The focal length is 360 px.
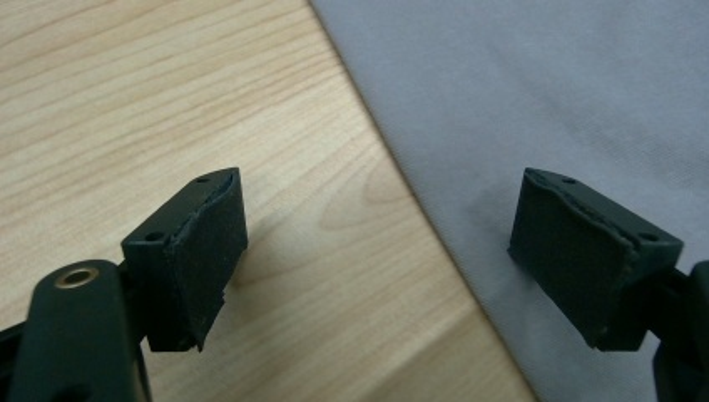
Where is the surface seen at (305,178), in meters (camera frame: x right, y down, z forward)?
(-0.017, -0.008, 0.128)

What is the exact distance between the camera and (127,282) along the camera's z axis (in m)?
0.069

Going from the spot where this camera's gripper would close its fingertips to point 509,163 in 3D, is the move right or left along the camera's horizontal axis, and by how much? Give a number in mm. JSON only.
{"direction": "right", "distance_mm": 46}

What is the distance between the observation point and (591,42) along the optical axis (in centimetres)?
14.4

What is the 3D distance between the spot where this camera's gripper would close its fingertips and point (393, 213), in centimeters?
1.5

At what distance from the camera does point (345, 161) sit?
13.1 cm

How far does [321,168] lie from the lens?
0.129 meters

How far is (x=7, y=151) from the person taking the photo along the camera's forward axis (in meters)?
0.122

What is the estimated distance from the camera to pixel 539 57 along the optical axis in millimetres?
140

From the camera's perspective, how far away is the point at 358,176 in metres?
0.129

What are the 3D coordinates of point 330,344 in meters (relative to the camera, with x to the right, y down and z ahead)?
(-0.007, 0.043, 0.110)

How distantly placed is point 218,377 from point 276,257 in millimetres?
38

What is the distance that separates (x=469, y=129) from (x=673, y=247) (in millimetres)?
76

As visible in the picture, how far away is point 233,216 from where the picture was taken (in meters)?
0.090

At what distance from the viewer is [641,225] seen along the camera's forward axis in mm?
71

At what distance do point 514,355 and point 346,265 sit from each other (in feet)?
0.198

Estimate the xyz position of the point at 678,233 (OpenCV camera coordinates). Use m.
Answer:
(0.114, 0.011, 0.127)

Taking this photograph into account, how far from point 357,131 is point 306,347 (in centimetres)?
7.6

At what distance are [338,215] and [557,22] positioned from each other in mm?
120

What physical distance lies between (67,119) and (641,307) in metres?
0.176

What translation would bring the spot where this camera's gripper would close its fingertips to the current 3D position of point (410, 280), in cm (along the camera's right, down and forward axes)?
(0.8, 2.4, 0.7)

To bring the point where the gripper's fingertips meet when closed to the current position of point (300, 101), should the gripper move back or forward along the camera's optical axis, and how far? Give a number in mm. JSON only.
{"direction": "forward", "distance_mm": 26}
